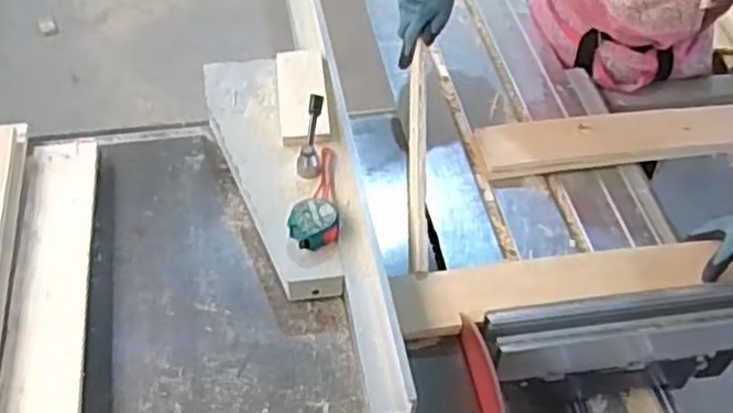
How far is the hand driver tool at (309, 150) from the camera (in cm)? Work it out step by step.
Edges: (312, 94), (307, 179)
Actual span parallel to the image plane ≈ 11.9 cm
Span in the image = √((312 − 307)² + (179 − 94)²) = 85 px
Focal length ≈ 730 px
Depth = focal length × actual span / span in the image = 730 × 11.9 / 85 = 102.2 cm
